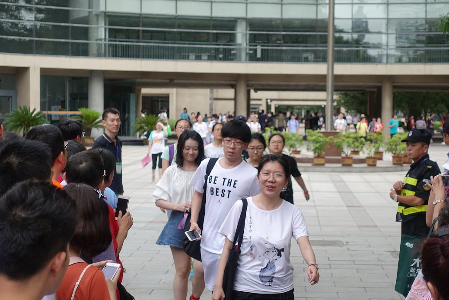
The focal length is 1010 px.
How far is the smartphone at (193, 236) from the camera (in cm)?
730.0
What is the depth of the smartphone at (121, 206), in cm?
580.0
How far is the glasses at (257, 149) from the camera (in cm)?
915.0
